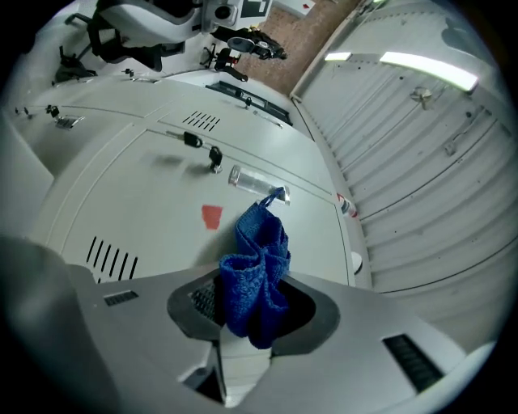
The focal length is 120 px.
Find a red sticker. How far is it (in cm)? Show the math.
Location: (212, 216)
Edge pixels: (212, 205), (212, 230)
Size in the image = 230 - 205 = 25 px
True size ≈ 2.9 cm
Distance = focal length * true size / size in the image = 120 * 2.9 / 25 = 13.9 cm
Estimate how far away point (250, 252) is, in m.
0.10
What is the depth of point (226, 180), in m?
0.17
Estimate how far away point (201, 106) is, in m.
0.23
